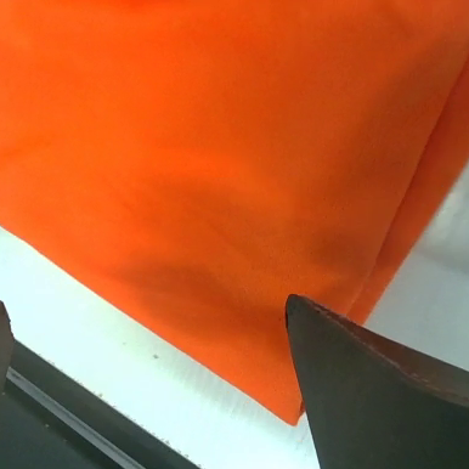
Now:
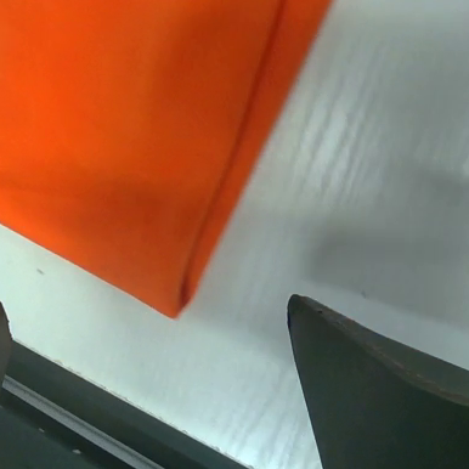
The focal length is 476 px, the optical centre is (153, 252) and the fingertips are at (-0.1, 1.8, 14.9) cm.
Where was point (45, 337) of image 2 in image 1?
[146, 410]
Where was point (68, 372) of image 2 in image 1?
[164, 445]
